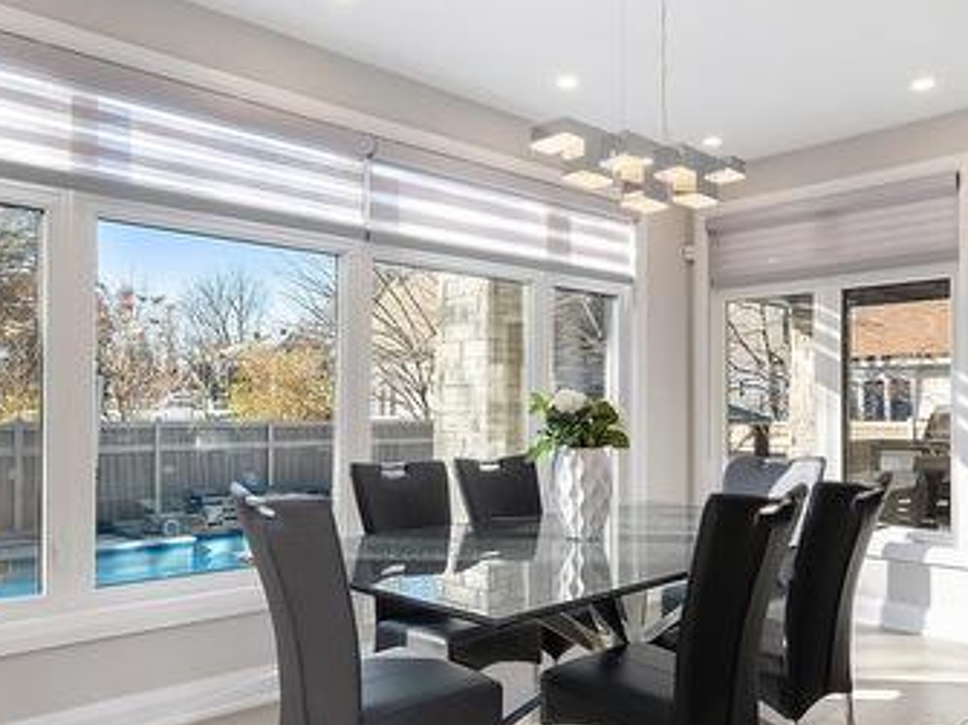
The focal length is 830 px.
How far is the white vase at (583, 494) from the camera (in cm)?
301.2
